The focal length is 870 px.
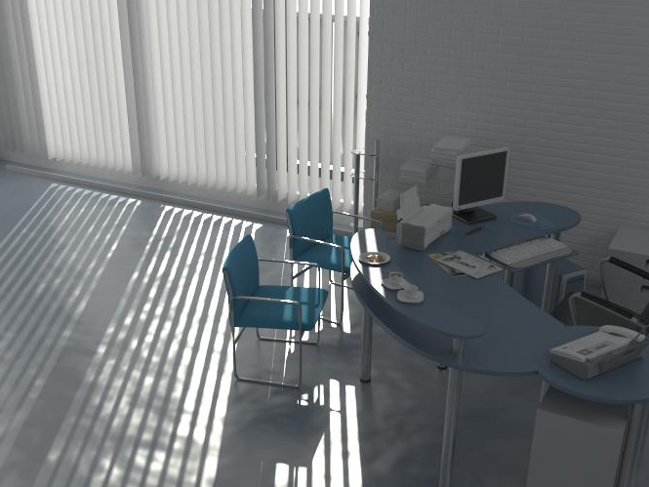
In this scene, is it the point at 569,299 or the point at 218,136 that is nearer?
the point at 569,299

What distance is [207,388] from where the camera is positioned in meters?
4.87

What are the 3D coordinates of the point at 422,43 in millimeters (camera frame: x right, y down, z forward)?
(681, -1396, 6166)

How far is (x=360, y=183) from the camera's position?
6.92 m

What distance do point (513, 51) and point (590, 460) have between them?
3.17 meters

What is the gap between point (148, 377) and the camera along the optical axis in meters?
4.98

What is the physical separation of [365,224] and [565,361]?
2.93m

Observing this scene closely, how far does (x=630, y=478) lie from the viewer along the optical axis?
12.0ft

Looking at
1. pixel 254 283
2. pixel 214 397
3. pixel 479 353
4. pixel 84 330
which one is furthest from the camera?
pixel 84 330

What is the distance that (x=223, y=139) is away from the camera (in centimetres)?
740

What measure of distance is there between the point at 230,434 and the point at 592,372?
6.20 feet

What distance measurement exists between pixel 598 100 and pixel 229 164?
3.07 metres

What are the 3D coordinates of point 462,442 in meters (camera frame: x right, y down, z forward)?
(0.71, 1.03, 4.43)

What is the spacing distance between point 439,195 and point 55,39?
379cm

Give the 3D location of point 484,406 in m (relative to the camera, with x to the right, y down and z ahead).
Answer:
(0.88, 0.90, 4.74)

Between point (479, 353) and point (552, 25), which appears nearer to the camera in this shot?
point (479, 353)

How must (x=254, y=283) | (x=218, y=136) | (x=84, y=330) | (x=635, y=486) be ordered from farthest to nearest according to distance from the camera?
1. (x=218, y=136)
2. (x=84, y=330)
3. (x=254, y=283)
4. (x=635, y=486)

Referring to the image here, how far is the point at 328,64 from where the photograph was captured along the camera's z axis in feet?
22.0

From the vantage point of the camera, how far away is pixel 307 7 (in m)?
6.66

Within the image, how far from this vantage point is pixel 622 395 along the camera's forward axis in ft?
11.4

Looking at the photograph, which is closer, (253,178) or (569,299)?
(569,299)

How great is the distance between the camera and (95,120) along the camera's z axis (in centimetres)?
784

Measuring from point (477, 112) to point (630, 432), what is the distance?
121 inches
